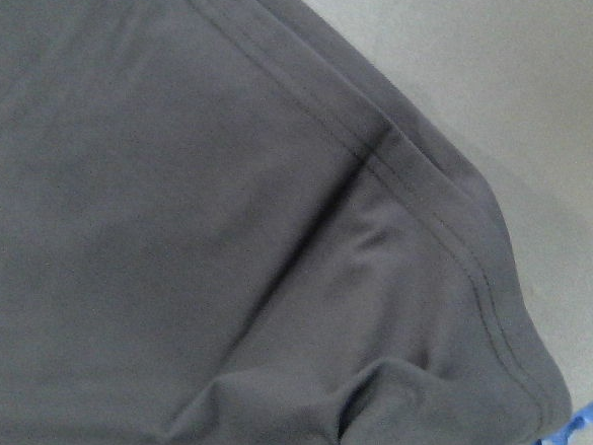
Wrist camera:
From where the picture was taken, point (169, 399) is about 7.8 in away.
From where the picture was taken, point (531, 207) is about 7.9 in away.
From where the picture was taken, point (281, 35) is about 8.2 in away.
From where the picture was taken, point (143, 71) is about 8.6 in away.
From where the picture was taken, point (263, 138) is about 8.2 in away.
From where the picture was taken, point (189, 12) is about 8.5 in away.
